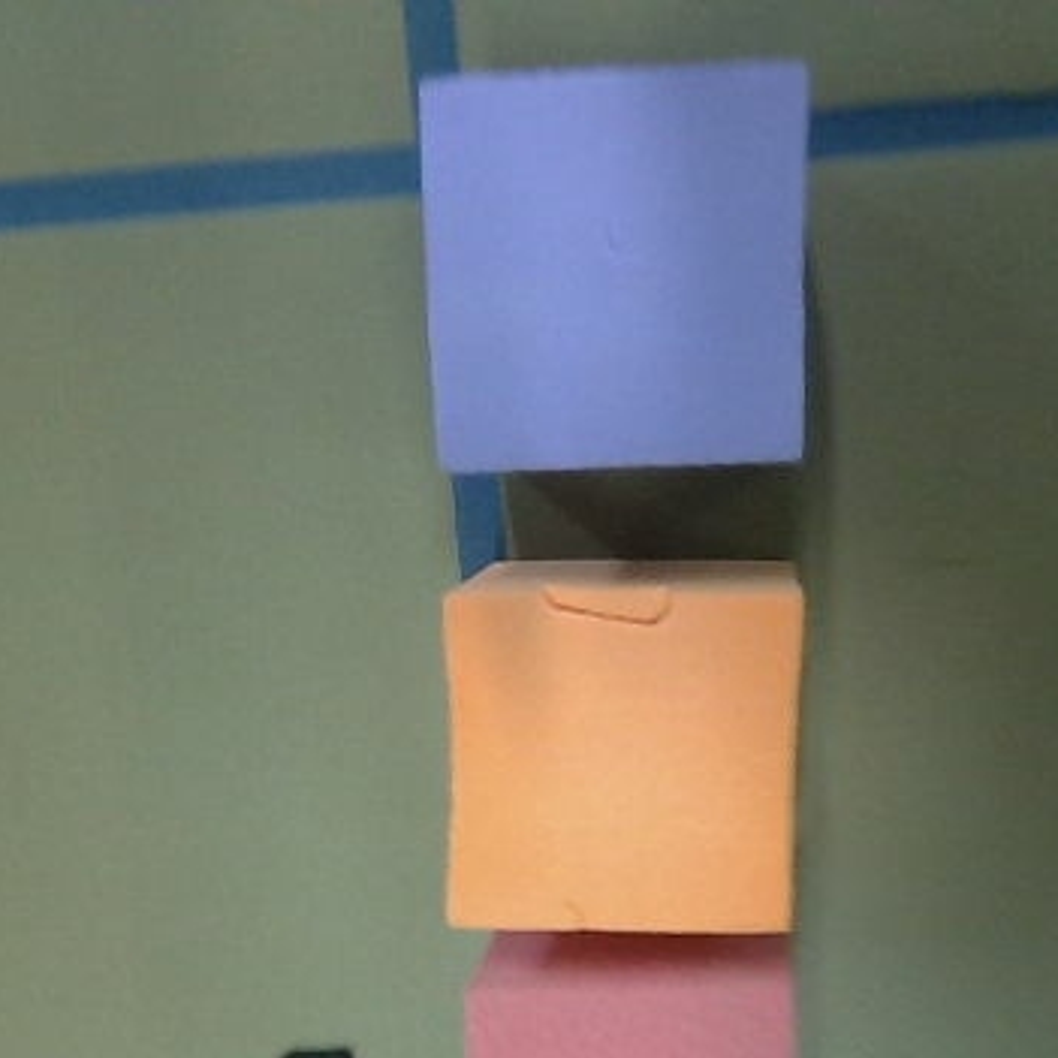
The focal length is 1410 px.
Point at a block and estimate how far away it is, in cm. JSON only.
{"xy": [613, 212], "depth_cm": 21.9}
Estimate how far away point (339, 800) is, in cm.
30.5
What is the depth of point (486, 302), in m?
0.222
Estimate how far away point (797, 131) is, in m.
0.215
